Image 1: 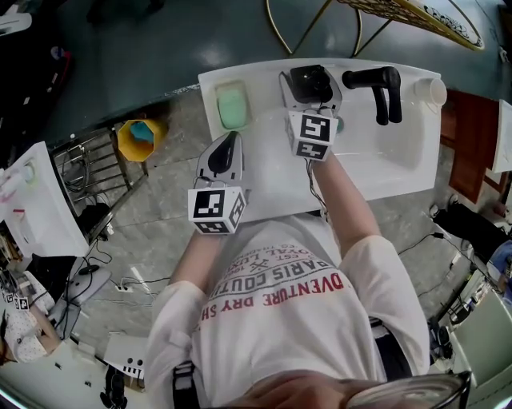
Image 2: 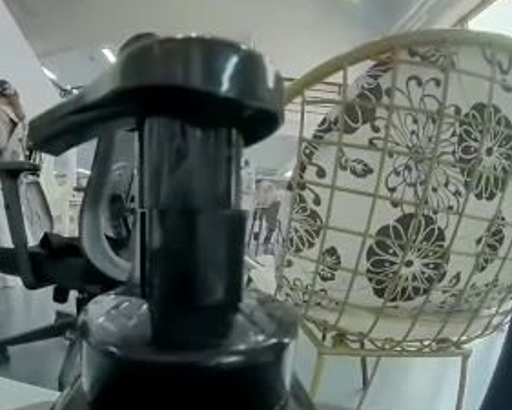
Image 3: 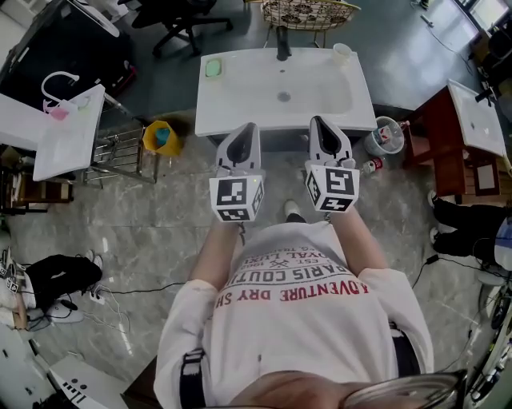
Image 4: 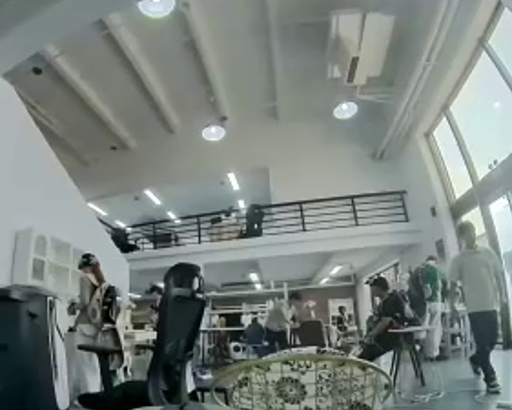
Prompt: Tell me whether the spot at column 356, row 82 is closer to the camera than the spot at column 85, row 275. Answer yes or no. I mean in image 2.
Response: yes

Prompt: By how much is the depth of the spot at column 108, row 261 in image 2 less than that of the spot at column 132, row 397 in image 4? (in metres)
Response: 0.304 meters

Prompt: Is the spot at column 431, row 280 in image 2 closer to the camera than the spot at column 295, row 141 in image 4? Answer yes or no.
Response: yes

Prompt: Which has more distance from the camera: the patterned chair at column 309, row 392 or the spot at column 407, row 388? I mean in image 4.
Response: the spot at column 407, row 388

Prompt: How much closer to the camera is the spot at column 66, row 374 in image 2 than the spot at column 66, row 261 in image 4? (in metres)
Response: 2.183 meters

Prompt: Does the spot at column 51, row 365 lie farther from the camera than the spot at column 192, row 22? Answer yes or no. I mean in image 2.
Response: no

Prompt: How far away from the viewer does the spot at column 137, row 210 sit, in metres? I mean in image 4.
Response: around 6.871 meters

